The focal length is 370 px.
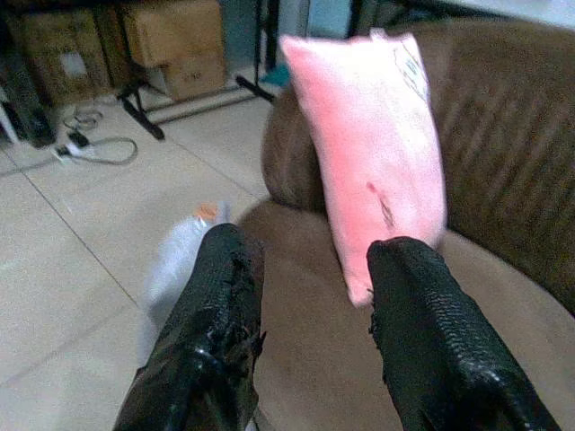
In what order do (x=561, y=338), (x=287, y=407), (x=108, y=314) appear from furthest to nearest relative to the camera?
(x=108, y=314) > (x=561, y=338) > (x=287, y=407)

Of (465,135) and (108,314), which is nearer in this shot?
(465,135)

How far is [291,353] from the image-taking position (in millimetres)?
506

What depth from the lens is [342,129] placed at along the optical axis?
50.6cm

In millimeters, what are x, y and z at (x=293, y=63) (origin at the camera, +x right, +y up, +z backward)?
(3, 208, -499)

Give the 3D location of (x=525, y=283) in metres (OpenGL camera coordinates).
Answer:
(0.422, -0.125, -0.658)

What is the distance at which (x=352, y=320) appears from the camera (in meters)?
0.538

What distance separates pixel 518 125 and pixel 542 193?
12.2 centimetres

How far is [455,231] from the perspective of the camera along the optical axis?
73.9 centimetres

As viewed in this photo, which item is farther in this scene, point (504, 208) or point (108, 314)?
point (108, 314)

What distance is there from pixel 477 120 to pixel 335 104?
1.012ft

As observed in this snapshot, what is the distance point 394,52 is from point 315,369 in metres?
0.479

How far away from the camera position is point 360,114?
0.504m

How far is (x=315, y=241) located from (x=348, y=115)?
0.244 meters

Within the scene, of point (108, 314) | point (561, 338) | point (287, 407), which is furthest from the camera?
point (108, 314)

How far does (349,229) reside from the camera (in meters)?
0.535

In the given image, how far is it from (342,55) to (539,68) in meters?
0.357

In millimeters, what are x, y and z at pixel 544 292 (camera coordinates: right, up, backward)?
(449, -139, -650)

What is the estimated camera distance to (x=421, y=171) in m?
0.545

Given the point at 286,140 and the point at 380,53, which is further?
the point at 286,140

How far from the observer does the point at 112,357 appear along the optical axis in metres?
0.876

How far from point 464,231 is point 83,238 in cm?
107.2

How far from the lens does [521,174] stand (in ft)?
2.055
